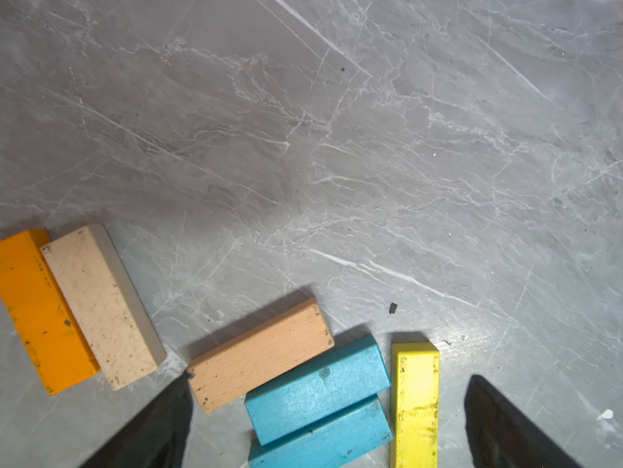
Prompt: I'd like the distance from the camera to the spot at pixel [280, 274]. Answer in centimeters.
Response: 20.2 cm

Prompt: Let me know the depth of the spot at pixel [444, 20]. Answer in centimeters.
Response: 19.2 cm

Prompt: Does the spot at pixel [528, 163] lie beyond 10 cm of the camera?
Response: yep

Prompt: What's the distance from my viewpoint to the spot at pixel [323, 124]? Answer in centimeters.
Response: 19.5 cm

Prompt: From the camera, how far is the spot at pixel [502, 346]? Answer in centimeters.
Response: 21.1 cm

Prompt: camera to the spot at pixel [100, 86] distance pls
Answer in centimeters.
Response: 19.0 cm

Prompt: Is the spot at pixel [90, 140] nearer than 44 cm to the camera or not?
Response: yep

